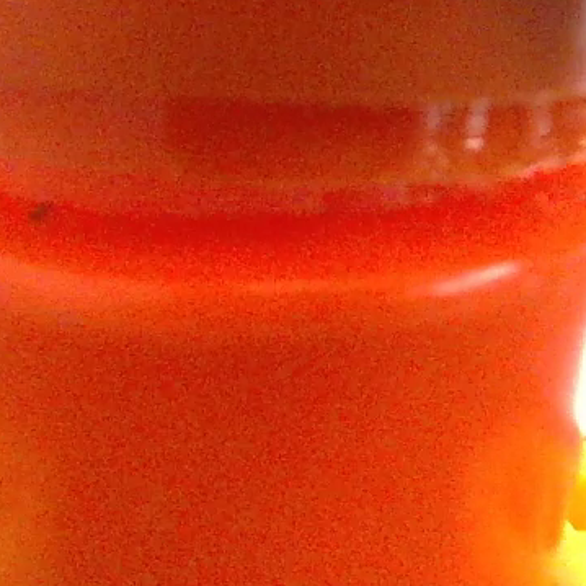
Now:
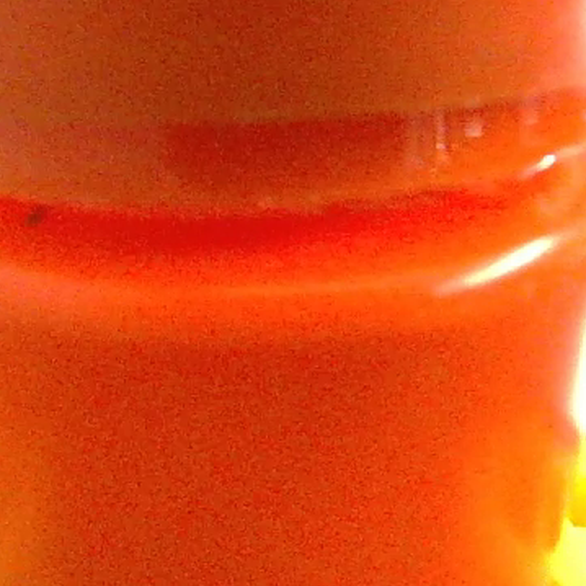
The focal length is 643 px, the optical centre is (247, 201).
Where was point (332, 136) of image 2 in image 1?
moved
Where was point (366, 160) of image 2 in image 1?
moved
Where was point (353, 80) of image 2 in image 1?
moved
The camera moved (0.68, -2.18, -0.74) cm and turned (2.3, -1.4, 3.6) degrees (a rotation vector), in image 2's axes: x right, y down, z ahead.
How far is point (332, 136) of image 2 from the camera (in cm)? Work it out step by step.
Same point in image 1: it moved, so can't triangulate
Estimated depth ≈ 4.7 cm
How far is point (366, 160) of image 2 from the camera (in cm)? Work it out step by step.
Same point in image 1: it moved, so can't triangulate
Estimated depth ≈ 4.9 cm
